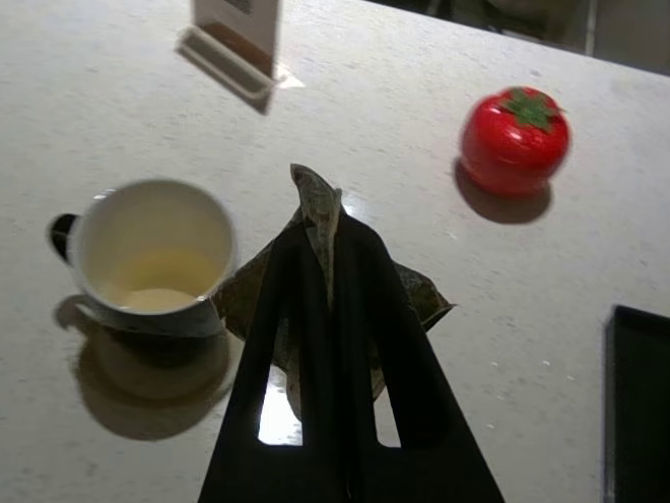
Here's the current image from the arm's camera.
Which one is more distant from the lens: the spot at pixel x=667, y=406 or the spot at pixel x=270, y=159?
spot at pixel x=270, y=159
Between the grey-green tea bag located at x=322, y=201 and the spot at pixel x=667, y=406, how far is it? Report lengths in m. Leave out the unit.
0.374
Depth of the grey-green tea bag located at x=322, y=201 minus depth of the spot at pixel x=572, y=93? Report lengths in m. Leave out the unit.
-0.462
